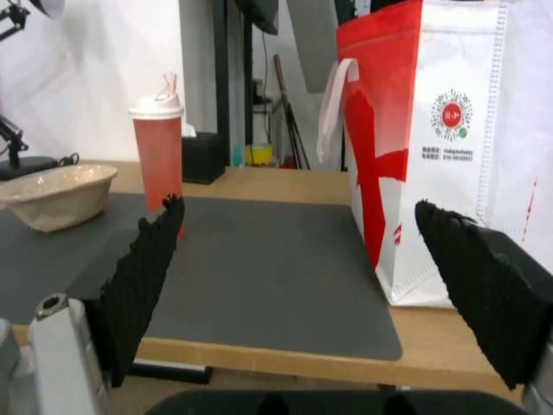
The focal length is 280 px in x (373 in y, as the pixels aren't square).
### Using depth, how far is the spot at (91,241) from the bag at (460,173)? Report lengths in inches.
Around 23.9 inches.

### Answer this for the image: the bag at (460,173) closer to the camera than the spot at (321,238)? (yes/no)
yes

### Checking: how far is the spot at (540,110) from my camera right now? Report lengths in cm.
It's 30.4 centimetres away.

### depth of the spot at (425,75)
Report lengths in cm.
Depth: 31.4 centimetres.

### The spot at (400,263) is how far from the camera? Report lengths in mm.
353 millimetres from the camera.

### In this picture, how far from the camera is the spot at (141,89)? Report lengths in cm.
95.0 centimetres or so.

